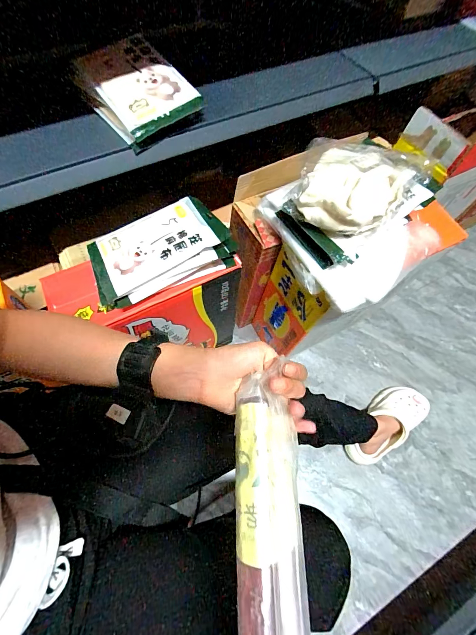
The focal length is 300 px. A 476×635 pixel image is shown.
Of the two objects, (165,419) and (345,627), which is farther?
(345,627)

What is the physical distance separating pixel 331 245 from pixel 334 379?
52.2 cm

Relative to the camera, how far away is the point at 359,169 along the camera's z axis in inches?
17.30

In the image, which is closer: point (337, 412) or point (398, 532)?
point (337, 412)

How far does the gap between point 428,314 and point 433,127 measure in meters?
0.58

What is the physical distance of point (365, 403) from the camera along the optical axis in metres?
0.87

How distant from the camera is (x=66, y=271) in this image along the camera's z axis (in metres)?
0.52

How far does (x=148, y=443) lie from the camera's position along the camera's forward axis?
407mm

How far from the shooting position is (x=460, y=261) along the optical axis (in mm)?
1118

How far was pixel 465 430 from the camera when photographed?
0.86 meters

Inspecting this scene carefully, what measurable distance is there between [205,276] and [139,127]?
0.840 feet

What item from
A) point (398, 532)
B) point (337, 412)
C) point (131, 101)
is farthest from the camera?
point (398, 532)

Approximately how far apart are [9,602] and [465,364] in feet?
3.69

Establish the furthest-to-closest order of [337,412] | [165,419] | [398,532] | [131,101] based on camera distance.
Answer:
[398,532]
[337,412]
[131,101]
[165,419]

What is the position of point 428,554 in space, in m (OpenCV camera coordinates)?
(0.445, 0.553, 0.745)

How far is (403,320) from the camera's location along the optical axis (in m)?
0.99

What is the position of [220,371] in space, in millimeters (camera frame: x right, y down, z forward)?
(-16, 49, 275)

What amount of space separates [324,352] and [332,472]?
1.056 ft

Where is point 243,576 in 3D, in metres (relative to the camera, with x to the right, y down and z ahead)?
(0.003, 0.178, 0.214)

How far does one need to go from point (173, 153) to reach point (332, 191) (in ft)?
0.93

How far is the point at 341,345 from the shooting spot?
0.94 m

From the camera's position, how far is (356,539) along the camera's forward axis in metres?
0.74

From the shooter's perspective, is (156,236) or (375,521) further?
(375,521)
